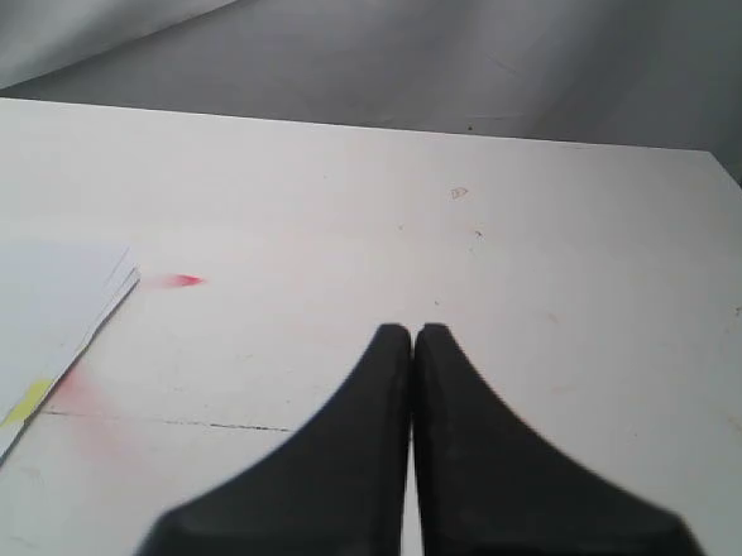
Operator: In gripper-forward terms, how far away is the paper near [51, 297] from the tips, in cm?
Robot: roughly 26.5 cm
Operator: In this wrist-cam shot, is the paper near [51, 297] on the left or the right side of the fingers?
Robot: left
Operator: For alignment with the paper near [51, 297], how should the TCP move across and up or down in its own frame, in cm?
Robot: left 22.5 cm and down 11.0 cm
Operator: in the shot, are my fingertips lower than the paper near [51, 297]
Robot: yes
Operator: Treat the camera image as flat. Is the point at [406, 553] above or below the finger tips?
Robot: below
